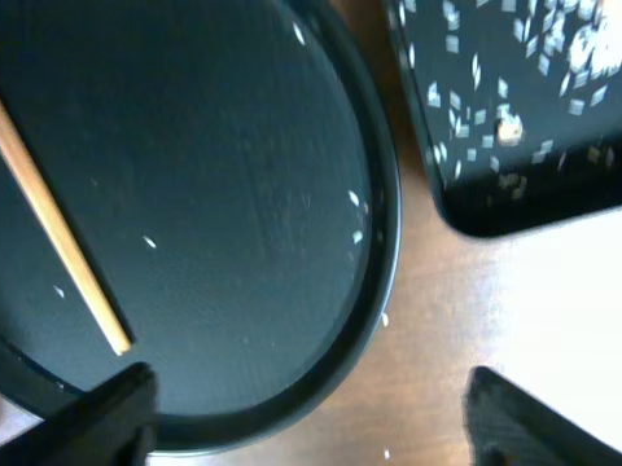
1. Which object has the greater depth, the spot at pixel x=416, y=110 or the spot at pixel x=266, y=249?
the spot at pixel x=266, y=249
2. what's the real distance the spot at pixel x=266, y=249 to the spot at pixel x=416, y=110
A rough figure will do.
123 millimeters
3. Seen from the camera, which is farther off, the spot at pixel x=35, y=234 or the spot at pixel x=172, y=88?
the spot at pixel x=35, y=234
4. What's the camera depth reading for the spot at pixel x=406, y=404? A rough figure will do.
291 millimeters
